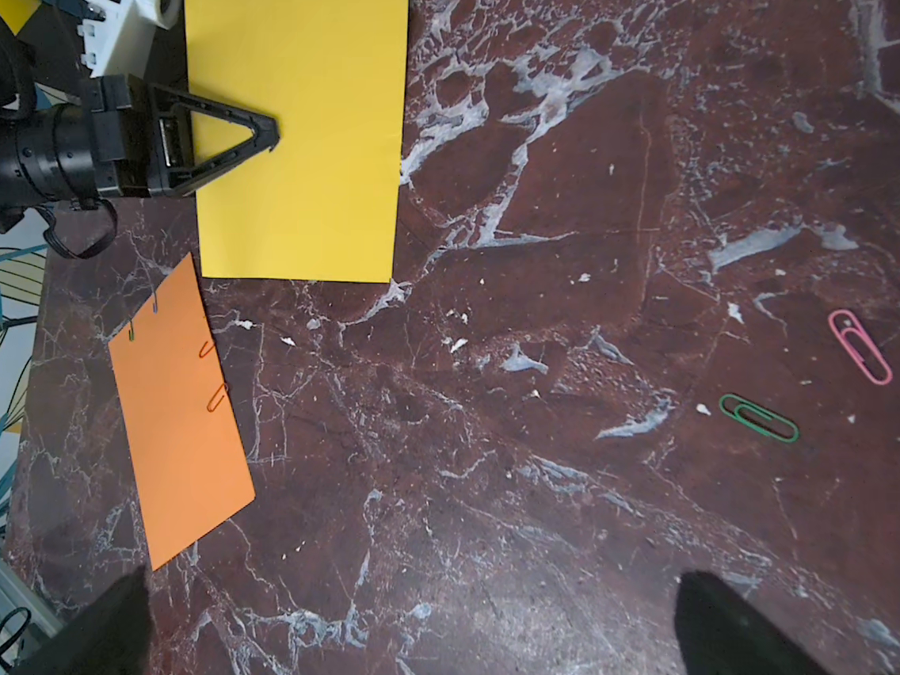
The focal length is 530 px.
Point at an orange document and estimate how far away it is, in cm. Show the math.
Location: (194, 480)
Edges: (157, 292), (203, 534)
Apparent size = sqrt((203 - 157)**2 + (534 - 292)**2) = 246 px
Real size ~ 20.6 cm
Distance = focal length * real size / apparent size = 530 * 20.6 / 246 = 44.4 cm
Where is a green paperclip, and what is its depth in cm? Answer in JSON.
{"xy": [743, 405], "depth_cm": 21.9}
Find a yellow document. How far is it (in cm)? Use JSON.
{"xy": [299, 1], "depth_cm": 35.4}
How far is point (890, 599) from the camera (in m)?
0.19
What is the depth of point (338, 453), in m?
0.35
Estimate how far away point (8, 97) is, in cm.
32.6
